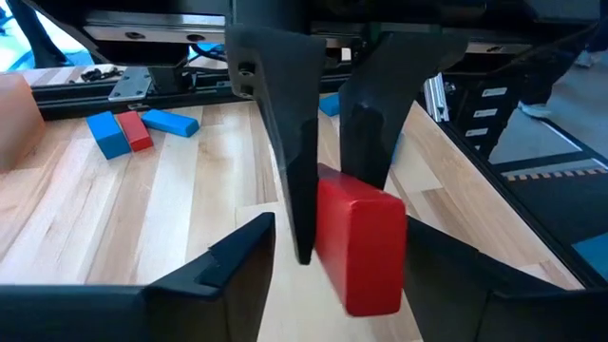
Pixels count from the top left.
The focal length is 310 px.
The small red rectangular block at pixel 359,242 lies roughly three centimetres from the fingertips.
